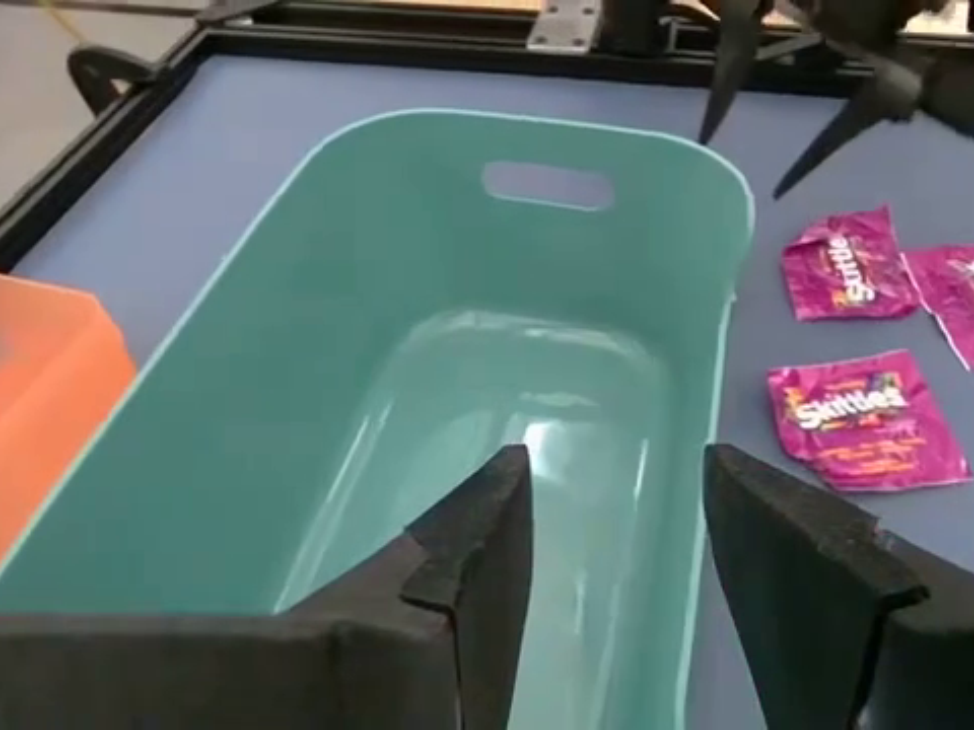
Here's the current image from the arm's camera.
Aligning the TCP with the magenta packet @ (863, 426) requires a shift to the right.
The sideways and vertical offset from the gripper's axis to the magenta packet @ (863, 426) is 13.9 centimeters to the right and 7.9 centimeters down.
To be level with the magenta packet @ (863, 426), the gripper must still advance 19.4 centimeters.
